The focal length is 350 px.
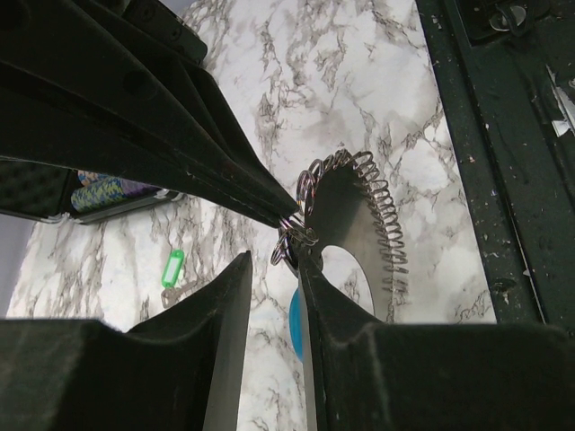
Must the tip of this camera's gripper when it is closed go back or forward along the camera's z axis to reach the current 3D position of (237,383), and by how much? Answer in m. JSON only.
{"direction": "back", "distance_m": 0.036}

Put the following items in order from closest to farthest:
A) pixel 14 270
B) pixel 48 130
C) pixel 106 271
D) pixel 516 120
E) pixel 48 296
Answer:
1. pixel 48 130
2. pixel 516 120
3. pixel 106 271
4. pixel 48 296
5. pixel 14 270

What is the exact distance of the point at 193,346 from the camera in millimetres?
63

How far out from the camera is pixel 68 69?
0.090 meters

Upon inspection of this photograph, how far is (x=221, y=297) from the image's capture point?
97mm

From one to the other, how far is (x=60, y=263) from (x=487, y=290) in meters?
0.593

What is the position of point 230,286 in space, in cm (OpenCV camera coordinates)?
(-1.8, 2.0, 10.6)

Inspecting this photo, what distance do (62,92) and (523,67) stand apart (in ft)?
1.241

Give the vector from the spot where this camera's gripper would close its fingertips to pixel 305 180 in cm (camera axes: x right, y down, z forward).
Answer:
(1.4, -3.8, 2.6)

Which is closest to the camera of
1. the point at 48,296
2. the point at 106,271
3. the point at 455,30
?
the point at 455,30

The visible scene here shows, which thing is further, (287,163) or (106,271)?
(106,271)

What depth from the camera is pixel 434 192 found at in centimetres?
32.3

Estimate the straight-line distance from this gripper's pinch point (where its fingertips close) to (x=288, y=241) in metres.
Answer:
0.013

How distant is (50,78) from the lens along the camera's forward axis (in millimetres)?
88

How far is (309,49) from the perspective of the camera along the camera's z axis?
467 mm

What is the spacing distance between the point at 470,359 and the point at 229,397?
0.082 metres

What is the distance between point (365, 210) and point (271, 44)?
1.315 feet

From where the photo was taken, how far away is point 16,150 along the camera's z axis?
9.6 centimetres

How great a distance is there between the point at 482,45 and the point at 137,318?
497 mm

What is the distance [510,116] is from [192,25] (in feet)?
1.815

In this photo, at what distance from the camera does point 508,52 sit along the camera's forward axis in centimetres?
33.7

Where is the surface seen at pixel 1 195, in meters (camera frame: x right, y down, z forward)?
(-0.412, -0.035, 0.496)

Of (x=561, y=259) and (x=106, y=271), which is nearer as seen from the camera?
(x=561, y=259)

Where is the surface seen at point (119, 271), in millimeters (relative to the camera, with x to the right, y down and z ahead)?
(-237, 72, 485)

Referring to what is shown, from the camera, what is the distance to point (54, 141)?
10.0 cm

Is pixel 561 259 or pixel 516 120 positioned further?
pixel 516 120

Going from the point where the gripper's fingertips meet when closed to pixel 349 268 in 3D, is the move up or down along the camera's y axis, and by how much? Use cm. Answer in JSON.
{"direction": "down", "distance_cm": 2.7}
